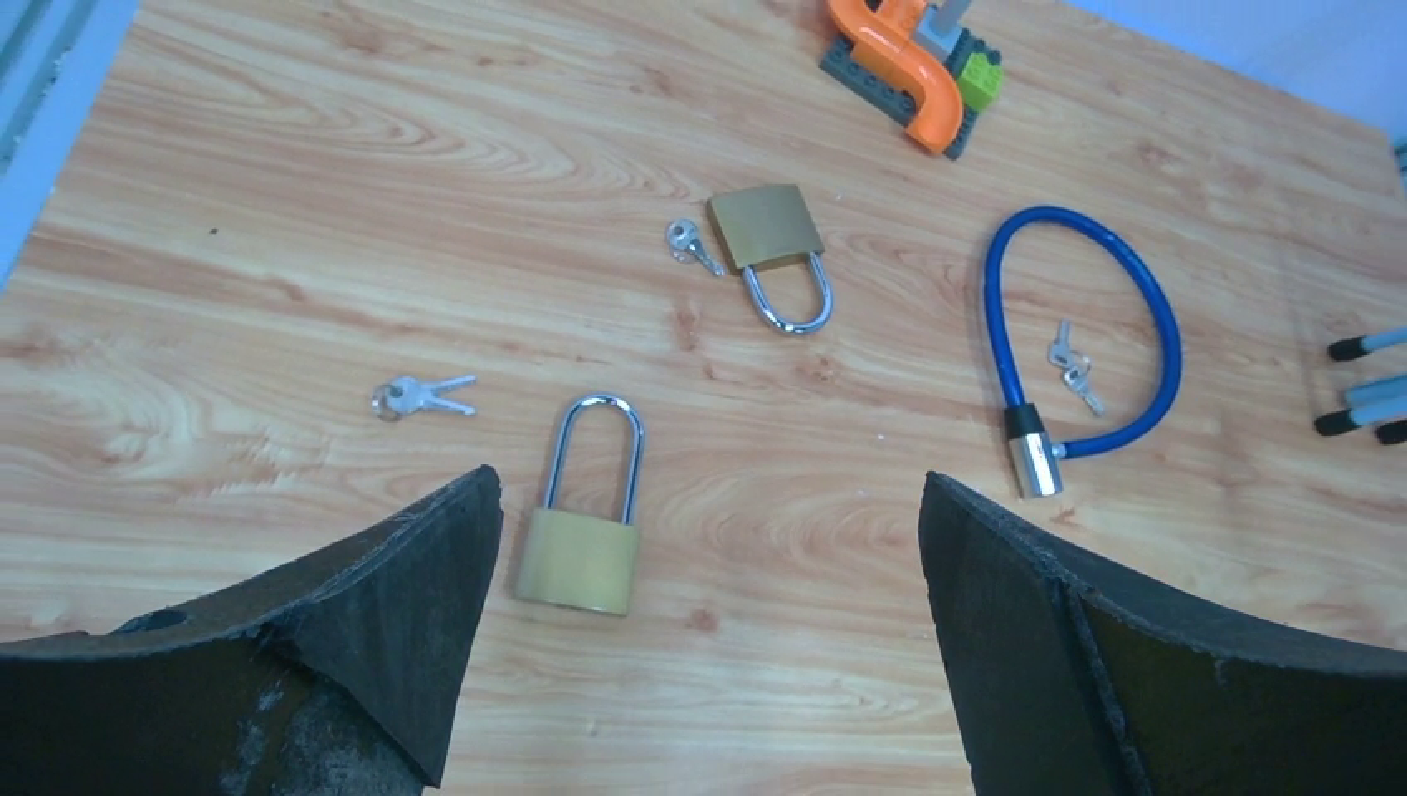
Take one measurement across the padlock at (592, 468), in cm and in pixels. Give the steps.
Real span: about 11.5 cm
Endpoints: (570, 605), (604, 394)
Span in pixels = sqrt((604 - 570)^2 + (605 - 394)^2) = 214 px
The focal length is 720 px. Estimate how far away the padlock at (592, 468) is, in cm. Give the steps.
Depth = focal length * real span / span in pixels = 720 * 11.5 / 214 = 38.7 cm
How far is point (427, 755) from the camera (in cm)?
11.1
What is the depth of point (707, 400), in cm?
42.1
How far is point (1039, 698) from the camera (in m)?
0.095
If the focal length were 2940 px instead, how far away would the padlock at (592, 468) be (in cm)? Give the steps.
Depth = focal length * real span / span in pixels = 2940 * 11.5 / 214 = 158.0 cm
